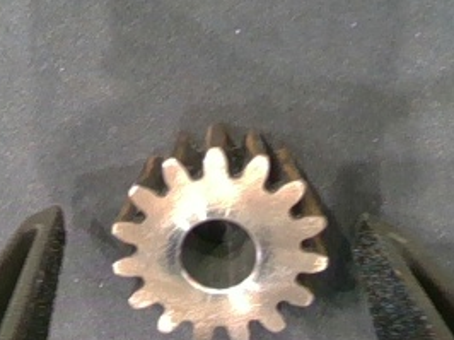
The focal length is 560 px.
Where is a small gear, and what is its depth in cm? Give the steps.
Location: (250, 248)
Endpoints: (133, 292), (307, 188)
Size in the image = √((307 − 133)² + (292 − 188)²) = 203 px
True size ≈ 4.1 cm
Depth = focal length × true size ÷ size in the image = 560 × 4.1 ÷ 203 = 11.3 cm
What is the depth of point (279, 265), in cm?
10.9
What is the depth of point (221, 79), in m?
0.121
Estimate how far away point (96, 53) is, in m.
0.121
